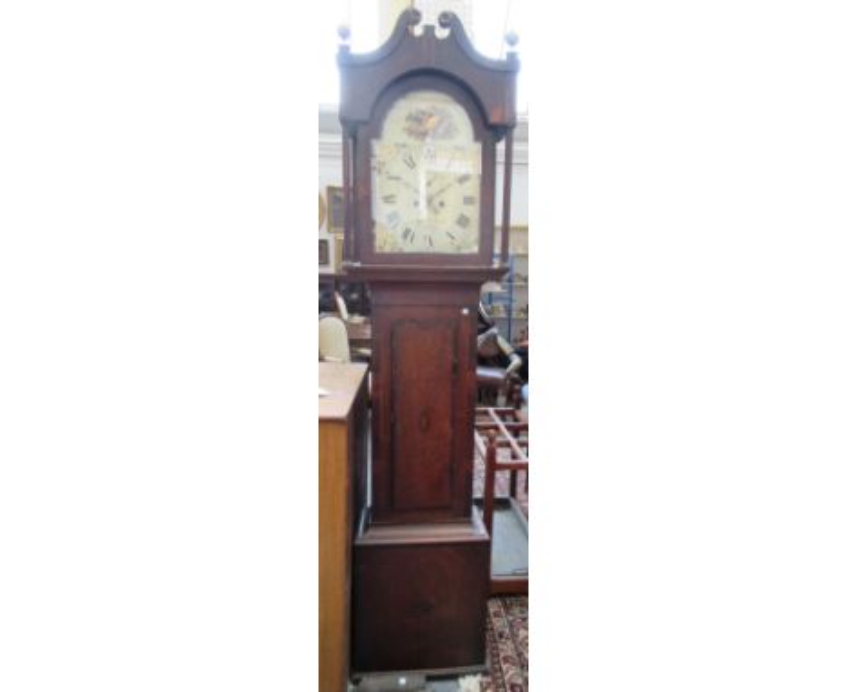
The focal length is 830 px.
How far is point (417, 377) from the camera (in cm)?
271.6
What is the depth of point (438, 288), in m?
2.657
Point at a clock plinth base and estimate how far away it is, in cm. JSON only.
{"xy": [420, 596], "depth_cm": 275.3}
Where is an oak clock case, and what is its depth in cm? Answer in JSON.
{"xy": [420, 336], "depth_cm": 269.8}
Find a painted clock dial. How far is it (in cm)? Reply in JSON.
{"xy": [426, 178], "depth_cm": 255.9}
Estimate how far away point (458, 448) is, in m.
2.764
